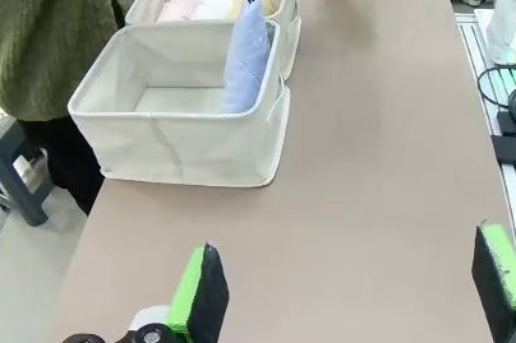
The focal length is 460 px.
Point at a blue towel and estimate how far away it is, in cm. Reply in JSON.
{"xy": [248, 51], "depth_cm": 64.4}
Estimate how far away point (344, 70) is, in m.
0.82
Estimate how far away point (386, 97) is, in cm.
76.3
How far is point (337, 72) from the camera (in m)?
0.82
